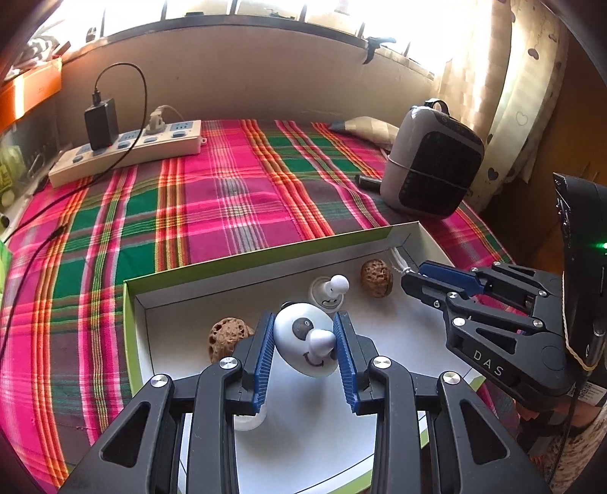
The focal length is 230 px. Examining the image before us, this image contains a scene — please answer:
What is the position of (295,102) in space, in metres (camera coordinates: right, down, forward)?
(-0.016, -0.337, 0.426)

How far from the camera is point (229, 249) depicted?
7.07 inches

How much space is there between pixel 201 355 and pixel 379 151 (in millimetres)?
431

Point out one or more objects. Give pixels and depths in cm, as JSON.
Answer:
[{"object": "walnut", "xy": [376, 274], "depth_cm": 16.5}, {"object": "white round panda-face toy", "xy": [303, 342], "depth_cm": 10.7}]

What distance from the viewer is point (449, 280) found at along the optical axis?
0.505 feet

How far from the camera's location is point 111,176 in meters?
0.211

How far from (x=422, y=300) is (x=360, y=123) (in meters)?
0.383

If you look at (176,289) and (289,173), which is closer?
(176,289)

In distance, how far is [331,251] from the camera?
0.174m

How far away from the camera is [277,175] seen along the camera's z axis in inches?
10.27

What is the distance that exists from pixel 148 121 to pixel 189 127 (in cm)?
18.2

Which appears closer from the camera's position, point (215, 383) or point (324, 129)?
point (215, 383)

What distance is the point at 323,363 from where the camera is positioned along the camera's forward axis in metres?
0.106

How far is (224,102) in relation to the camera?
1.235ft

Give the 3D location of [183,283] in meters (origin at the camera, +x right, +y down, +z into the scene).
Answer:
(-0.074, 0.015, 0.131)

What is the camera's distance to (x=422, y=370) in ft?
0.480

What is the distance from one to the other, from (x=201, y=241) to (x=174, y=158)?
0.155 metres

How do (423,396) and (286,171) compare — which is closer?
(423,396)
